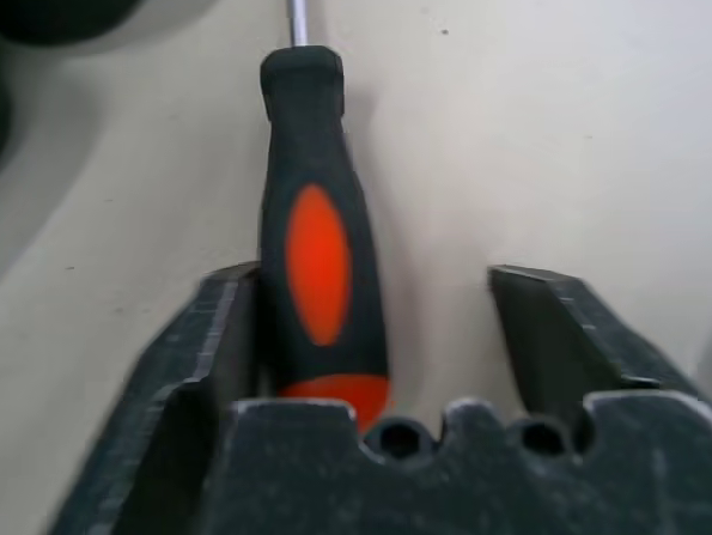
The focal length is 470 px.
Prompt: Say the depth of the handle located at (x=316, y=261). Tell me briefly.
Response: 0.092 m.

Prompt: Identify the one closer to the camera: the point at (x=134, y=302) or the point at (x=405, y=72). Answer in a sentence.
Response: The point at (x=134, y=302) is nearer.

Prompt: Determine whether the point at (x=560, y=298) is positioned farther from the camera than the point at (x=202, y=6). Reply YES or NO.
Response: NO

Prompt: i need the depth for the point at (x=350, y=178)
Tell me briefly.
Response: Roughly 0.101 m from the viewpoint.

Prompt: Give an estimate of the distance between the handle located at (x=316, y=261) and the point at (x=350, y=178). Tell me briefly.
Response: About 0.021 m.

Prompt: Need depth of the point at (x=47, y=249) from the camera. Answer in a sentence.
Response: It's 0.115 m away.

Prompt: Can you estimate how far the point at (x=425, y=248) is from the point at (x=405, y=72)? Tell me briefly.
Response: Looks like 0.053 m.

